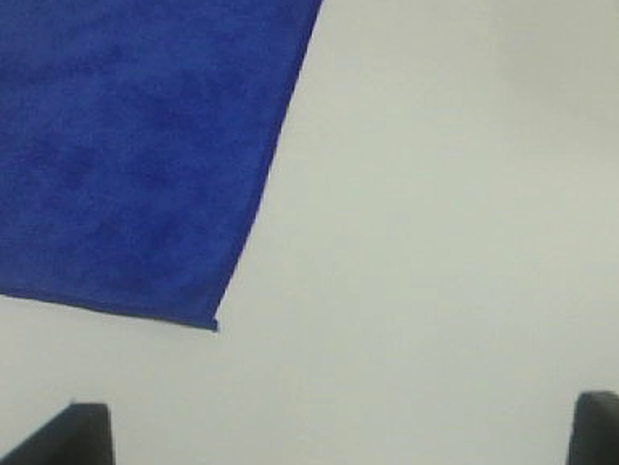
<question>What's the extra depth of pixel <584, 55> beyond pixel <471, 399>? (in centimetres) Roughly is fine. Just the number.</question>
<answer>12</answer>
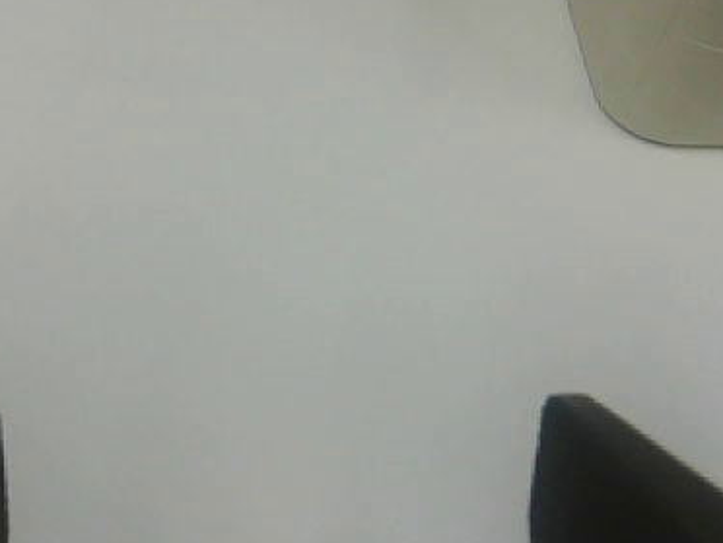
<question>What's the extra depth of pixel <720, 183> beyond pixel <376, 487>? (in centimetres) Roughly is fine. Just the number.</question>
<answer>9</answer>
